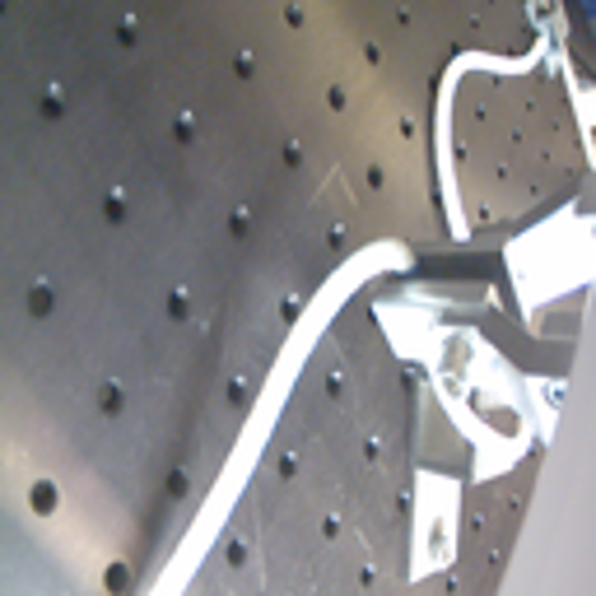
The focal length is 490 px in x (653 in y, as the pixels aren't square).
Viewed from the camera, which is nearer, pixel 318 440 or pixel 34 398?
pixel 34 398

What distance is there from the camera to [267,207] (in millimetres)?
138

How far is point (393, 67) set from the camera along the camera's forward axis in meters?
0.171

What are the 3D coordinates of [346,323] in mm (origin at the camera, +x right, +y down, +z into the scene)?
(17, 6, 155)

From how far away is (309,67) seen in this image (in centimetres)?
14.8

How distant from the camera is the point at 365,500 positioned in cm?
15.9

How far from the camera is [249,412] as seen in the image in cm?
13.3

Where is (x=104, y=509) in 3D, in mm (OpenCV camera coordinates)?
(-46, 39, 109)

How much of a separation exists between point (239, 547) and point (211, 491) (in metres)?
0.017

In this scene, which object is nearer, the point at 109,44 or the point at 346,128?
the point at 109,44

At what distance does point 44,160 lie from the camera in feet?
0.336

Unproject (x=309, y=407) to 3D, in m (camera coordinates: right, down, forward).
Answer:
(0.005, 0.025, 0.146)

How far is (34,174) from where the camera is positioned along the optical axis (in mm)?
101

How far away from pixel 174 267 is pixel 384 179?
80mm

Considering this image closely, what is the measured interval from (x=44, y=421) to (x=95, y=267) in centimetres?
3.0

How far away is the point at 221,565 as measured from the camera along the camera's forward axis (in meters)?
0.127

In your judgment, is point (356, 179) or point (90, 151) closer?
point (90, 151)

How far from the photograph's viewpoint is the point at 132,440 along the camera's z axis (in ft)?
0.374

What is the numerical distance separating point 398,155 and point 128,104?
0.097 metres

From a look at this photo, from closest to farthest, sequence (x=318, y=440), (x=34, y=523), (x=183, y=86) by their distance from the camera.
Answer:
1. (x=34, y=523)
2. (x=183, y=86)
3. (x=318, y=440)

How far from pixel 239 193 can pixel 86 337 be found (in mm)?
51

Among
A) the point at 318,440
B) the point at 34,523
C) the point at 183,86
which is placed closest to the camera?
the point at 34,523

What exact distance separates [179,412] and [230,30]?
8.1 cm
